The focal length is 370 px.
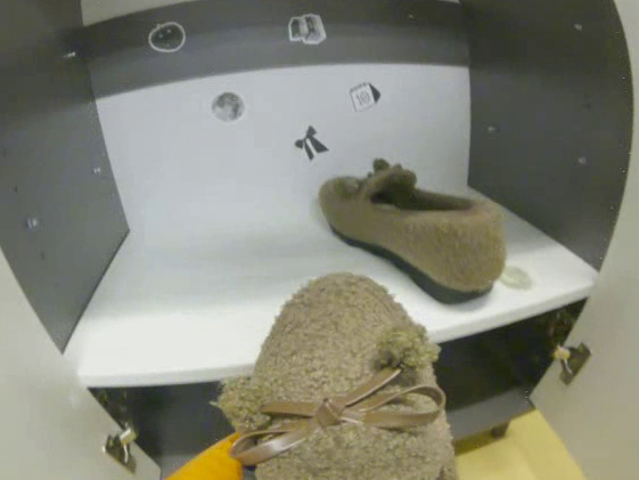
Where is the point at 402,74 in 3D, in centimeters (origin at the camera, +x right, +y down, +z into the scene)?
(10.3, -21.3, 37.2)

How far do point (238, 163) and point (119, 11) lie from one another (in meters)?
0.23

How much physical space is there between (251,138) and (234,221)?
11.0cm

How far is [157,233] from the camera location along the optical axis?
0.39m

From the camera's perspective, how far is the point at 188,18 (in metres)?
0.28

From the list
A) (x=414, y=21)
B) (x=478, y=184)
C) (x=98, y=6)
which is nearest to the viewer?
(x=98, y=6)

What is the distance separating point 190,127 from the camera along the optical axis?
0.34 m

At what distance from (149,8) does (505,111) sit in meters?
0.40

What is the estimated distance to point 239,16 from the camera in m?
0.30

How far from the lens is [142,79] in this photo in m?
0.30

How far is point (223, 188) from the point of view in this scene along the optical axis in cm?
38.9

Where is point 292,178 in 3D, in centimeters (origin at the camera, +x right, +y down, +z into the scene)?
(-3.0, -7.9, 40.5)

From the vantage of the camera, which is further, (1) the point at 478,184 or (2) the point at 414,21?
(1) the point at 478,184

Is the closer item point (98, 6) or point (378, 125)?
point (98, 6)

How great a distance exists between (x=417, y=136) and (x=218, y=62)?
0.25 meters

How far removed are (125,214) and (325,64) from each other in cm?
29.1

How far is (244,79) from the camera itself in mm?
332

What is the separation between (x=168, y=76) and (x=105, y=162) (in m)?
0.12

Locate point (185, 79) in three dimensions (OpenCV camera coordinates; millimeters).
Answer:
(-127, -186, 314)

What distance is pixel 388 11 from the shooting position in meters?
0.33

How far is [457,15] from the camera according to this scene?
0.34 m

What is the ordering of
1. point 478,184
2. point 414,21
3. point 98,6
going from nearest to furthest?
point 98,6
point 414,21
point 478,184
